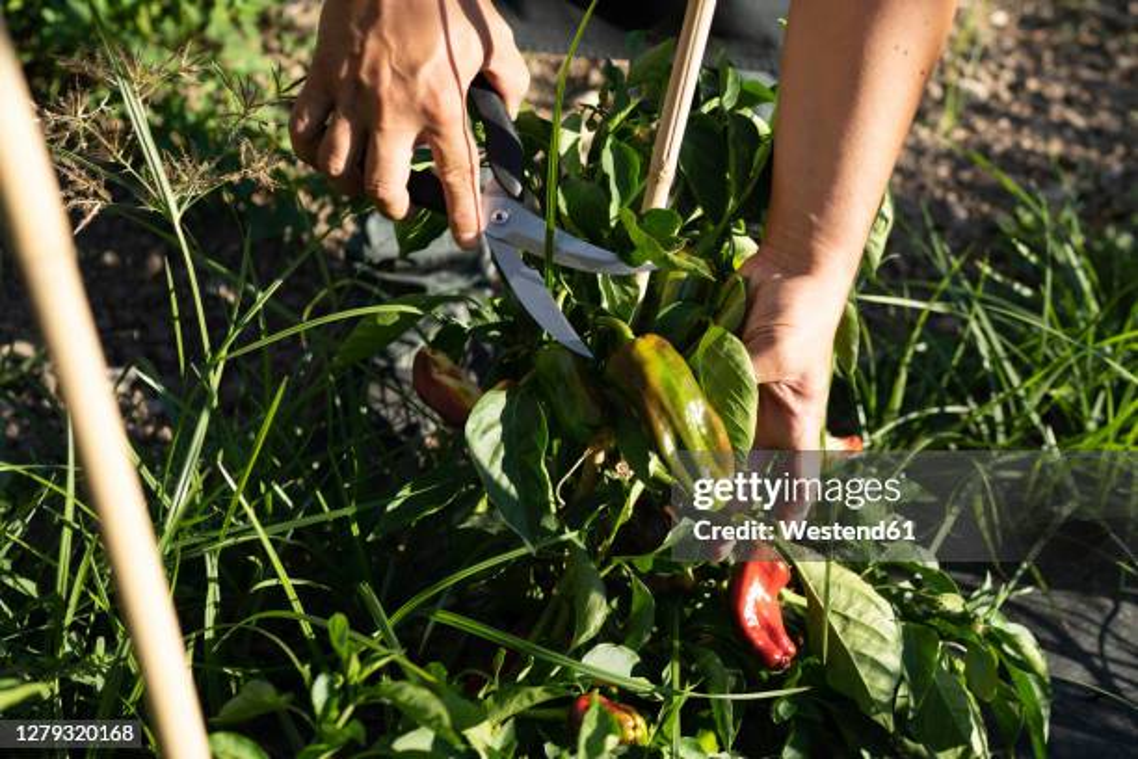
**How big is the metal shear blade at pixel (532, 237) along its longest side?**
Approximately 93 millimetres.

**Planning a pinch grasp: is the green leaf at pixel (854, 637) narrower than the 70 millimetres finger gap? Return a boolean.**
True

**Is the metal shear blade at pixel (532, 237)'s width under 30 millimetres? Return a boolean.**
True

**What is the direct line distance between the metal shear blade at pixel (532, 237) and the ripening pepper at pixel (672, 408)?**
Approximately 128 millimetres.

